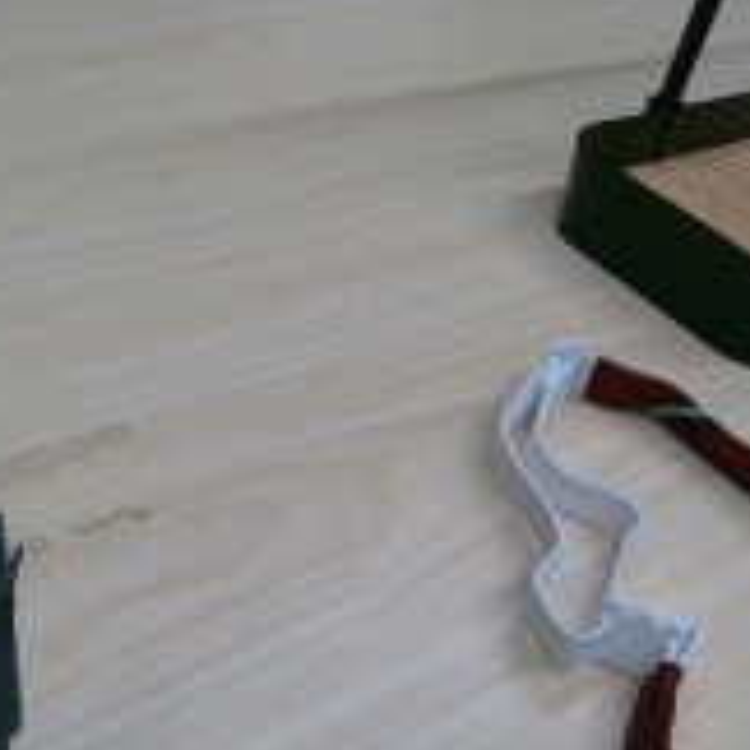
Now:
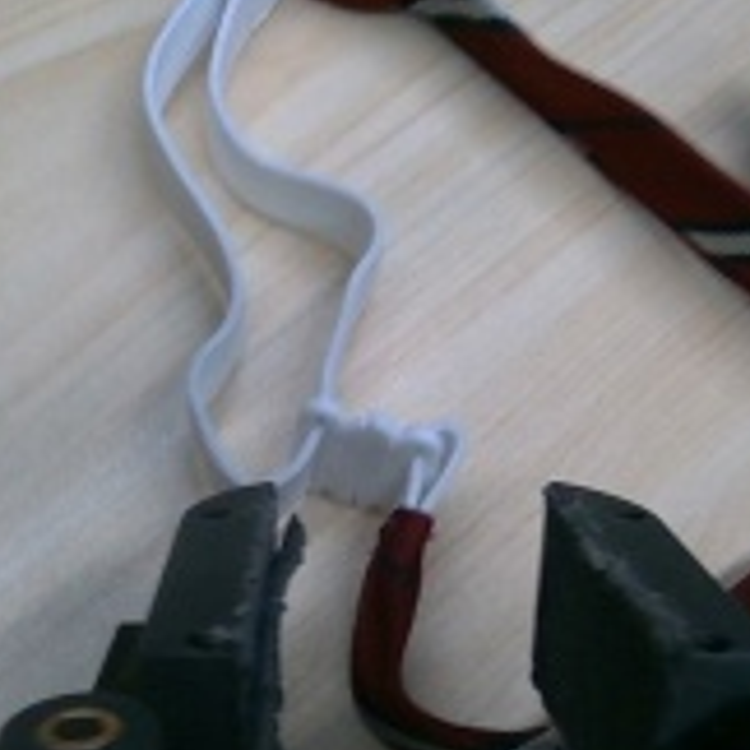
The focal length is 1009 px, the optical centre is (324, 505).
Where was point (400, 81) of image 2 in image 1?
[640, 449]
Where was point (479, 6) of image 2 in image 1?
[694, 411]
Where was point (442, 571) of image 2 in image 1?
[680, 720]
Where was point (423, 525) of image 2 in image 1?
[676, 674]
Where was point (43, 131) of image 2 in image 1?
[428, 448]
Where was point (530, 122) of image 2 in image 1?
[724, 480]
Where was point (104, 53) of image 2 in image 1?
[462, 413]
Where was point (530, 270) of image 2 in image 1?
[728, 561]
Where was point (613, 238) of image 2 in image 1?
out of view
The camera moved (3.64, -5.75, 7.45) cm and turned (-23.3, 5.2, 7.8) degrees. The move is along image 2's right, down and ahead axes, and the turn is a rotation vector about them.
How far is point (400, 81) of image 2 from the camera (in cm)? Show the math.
Match in image 1: (640, 449)
Lens distortion: small
Without the rotation = (640, 449) rotated by (23.3, -5.2, -7.8) degrees = (532, -32)
Shift in x = 532 - 400 = 132 px
Pixels from centre = 532 - 324 = 208 px
Depth = (focal length * move right - pixels from centre * move ahead) / shift = (1009 * 3.64 - 208 * 7.45) / 132 = (3672.76 - 1549.6) / 132 = 2123.16 / 132 = 16.1 cm
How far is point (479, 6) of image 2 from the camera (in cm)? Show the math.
Match in image 1: (694, 411)
Lens distortion: small
Without the rotation = (694, 411) rotated by (23.3, -5.2, -7.8) degrees = (589, -87)
Shift in x = 589 - 479 = 110 px
Pixels from centre = 589 - 324 = 265 px
Depth = (focal length * move right - pixels from centre * move ahead) / shift = (1009 * 3.64 - 265 * 7.45) / 110 = (3672.76 - 1974.25) / 110 = 1698.51 / 110 = 15.4 cm
